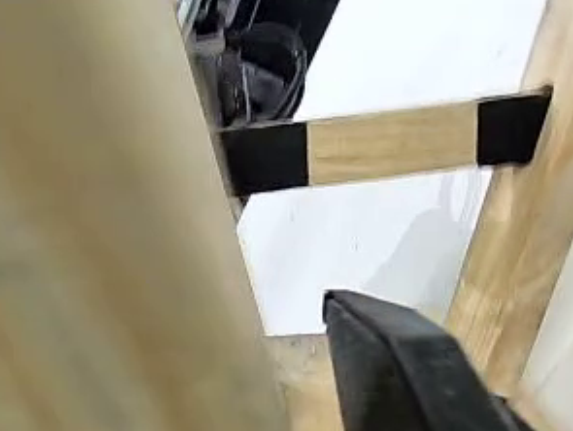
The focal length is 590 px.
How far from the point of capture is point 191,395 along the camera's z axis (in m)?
0.053

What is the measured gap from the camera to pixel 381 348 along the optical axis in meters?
0.073

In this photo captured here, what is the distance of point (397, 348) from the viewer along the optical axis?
7.1 centimetres

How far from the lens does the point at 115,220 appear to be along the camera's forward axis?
1.83 inches

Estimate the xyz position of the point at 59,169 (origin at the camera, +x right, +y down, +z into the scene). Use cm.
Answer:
(-1.7, -0.3, 4.4)

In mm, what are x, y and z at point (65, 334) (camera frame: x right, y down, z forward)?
(-19, 10, 47)

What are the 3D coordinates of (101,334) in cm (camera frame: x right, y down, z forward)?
(-1.6, 1.0, 4.8)

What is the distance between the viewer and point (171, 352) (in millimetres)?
51

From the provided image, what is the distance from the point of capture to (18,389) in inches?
1.86

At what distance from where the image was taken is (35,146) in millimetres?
42

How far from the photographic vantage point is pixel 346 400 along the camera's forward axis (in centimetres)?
8.6

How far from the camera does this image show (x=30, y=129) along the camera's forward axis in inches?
1.65
